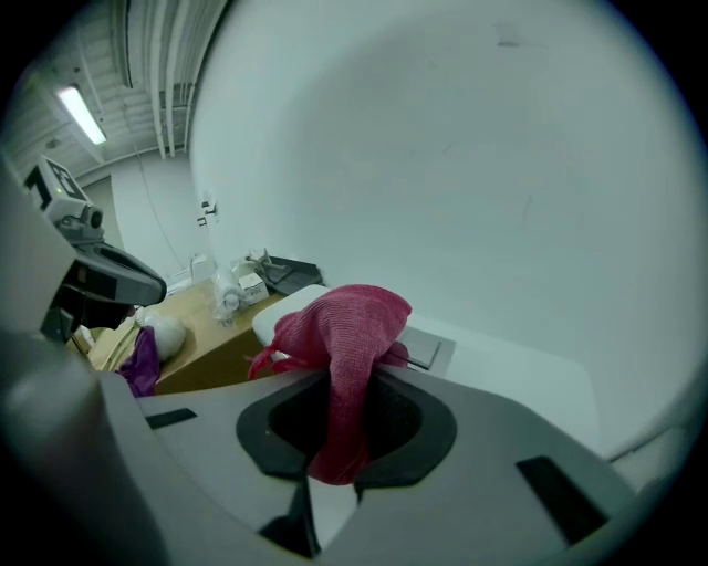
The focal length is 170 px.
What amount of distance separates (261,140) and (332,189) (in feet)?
1.21

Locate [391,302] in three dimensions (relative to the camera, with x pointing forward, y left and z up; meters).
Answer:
(0.111, -0.026, -0.015)

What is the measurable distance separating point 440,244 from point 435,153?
0.12 meters

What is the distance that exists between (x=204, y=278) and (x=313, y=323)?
78.51 inches

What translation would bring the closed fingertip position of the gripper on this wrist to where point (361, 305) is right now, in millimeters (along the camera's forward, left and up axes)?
(-5, -12, 37)

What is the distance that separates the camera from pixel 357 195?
274 mm

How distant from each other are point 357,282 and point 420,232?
0.556 ft

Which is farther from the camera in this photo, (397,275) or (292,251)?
(292,251)

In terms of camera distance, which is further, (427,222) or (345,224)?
(345,224)

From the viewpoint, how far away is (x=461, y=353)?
0.789 ft

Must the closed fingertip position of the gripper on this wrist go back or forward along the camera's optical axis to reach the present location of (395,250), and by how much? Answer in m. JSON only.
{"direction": "forward", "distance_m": 0.161}

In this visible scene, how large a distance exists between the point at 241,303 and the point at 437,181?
476 mm

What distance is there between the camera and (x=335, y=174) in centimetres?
28.7

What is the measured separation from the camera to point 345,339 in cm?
9.0

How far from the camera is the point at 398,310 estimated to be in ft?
0.36

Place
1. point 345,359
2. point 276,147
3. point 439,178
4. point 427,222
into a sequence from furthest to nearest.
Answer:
point 276,147
point 427,222
point 439,178
point 345,359

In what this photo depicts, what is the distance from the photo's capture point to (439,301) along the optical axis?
0.25m

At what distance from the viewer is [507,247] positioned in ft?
0.52

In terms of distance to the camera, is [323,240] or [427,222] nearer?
[427,222]

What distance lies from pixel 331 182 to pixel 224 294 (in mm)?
377

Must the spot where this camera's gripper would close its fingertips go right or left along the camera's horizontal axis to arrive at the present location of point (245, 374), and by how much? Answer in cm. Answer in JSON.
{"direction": "left", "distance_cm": 23.0}

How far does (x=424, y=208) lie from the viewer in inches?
8.36

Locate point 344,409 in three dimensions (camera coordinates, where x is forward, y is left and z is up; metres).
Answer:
(0.076, 0.005, -0.069)

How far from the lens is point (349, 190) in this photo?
0.28m

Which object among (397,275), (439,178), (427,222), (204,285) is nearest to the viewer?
(439,178)

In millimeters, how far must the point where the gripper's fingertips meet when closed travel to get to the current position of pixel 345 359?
26

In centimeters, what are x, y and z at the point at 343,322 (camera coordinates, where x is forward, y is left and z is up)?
(9.6, 0.6, -2.5)
